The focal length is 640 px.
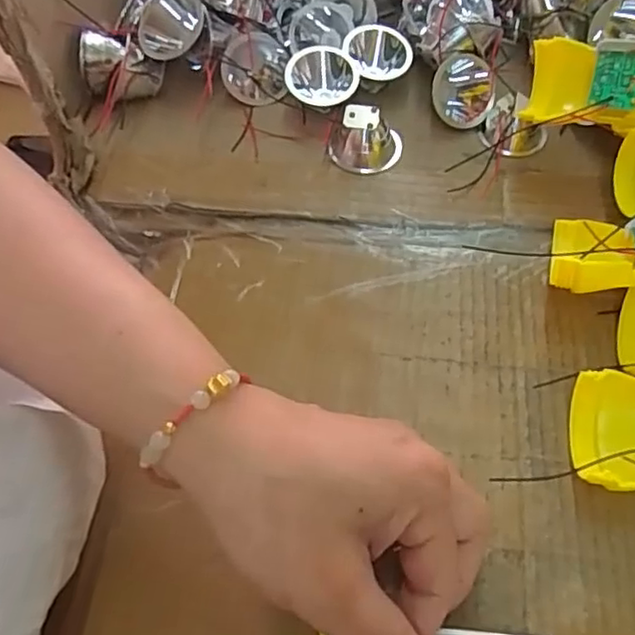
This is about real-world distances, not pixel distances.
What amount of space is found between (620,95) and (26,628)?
12.89 inches

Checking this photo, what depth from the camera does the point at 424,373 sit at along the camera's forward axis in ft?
1.032

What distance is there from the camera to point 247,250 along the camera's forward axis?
1.181 feet

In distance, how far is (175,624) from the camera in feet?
0.908

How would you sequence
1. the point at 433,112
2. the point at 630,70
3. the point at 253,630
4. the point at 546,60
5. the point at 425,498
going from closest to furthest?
the point at 425,498, the point at 253,630, the point at 630,70, the point at 546,60, the point at 433,112

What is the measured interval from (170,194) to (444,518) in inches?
9.15

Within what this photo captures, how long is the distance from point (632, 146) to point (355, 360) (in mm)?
178

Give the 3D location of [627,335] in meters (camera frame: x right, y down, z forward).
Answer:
(0.151, 0.009, 0.296)

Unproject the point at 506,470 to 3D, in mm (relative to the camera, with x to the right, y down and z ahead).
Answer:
(86, 67, 286)

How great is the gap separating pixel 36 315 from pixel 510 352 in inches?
8.16

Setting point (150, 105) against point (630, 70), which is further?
point (150, 105)

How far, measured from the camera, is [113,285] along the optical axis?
230 millimetres

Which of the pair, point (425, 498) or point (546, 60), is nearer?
point (425, 498)

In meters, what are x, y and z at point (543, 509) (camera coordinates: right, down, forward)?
(0.098, 0.082, 0.275)

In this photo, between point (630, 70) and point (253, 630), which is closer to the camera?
point (253, 630)

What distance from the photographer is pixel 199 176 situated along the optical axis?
36.9cm

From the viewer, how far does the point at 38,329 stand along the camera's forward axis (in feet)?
0.764

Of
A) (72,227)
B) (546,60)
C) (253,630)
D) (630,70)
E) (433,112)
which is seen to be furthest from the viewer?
(433,112)

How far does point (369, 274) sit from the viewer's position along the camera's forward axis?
13.58 inches

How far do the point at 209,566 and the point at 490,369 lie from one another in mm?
150

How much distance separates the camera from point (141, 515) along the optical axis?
29.9 cm

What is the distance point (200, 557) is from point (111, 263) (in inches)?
5.11

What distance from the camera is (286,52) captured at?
1.237 feet
